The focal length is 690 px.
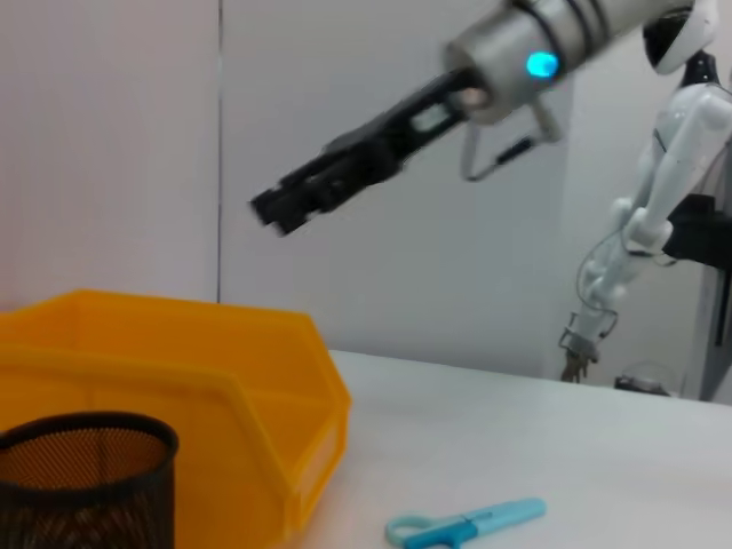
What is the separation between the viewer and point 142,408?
38.7cm

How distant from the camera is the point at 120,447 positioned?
13.81 inches

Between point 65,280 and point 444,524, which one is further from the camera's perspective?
point 65,280

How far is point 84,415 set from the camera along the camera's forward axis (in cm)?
34.9

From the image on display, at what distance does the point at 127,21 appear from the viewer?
0.64 m

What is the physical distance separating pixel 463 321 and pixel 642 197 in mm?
1375

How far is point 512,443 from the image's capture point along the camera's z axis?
594 millimetres

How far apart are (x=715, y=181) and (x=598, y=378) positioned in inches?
28.38

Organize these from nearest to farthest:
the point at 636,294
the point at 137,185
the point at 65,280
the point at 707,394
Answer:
the point at 65,280, the point at 137,185, the point at 707,394, the point at 636,294

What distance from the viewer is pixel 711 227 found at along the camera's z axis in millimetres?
1832

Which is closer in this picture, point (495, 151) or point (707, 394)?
point (495, 151)

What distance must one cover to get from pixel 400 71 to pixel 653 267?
1.70m

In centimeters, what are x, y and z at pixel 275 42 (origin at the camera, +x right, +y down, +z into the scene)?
(-9.6, -26.9, 80.2)

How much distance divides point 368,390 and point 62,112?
37.3cm

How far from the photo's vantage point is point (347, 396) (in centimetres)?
49.9

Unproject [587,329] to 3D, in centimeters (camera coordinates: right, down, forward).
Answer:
(62.6, 14.4, 191.9)

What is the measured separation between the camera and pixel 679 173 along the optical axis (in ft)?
5.59

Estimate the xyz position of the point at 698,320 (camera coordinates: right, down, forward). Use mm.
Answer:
(969, 124, 2009)

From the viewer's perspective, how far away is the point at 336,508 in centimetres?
47.6

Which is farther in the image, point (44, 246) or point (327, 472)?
point (44, 246)

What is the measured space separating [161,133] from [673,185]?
139.7 cm

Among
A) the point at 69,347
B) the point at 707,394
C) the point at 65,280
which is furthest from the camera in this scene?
the point at 707,394

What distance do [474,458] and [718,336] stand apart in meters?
1.62
